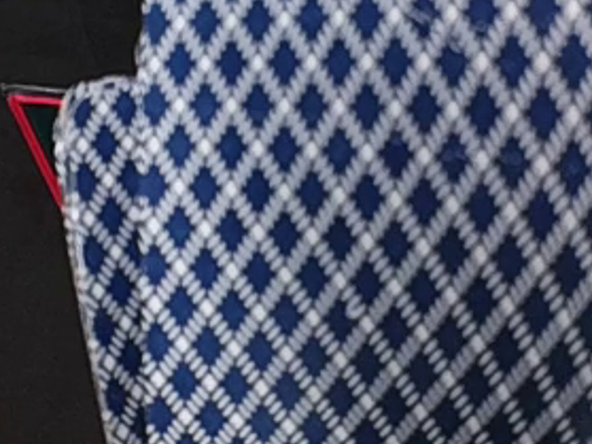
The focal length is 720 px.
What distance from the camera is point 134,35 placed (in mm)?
304

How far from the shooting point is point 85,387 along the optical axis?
25.3 centimetres

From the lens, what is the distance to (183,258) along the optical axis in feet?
0.17

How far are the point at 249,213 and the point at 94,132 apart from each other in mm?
16

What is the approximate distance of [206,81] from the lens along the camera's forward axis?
0.05 metres

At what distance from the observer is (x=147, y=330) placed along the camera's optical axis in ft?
0.18

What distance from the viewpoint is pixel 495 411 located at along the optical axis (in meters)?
0.05

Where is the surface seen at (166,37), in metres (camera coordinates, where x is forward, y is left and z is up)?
(0.049, 0.009, 0.013)

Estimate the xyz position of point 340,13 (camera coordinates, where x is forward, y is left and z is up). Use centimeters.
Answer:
(4.6, -0.3, 1.4)

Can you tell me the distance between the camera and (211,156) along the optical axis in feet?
0.17

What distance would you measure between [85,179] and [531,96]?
36 mm

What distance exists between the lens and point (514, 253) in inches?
1.88

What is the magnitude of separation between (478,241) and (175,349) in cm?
2.4

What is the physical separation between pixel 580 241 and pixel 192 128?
1.10 inches

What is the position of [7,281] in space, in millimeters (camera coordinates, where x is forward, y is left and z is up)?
(255, 107, -24)

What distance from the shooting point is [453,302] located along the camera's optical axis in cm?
5.0
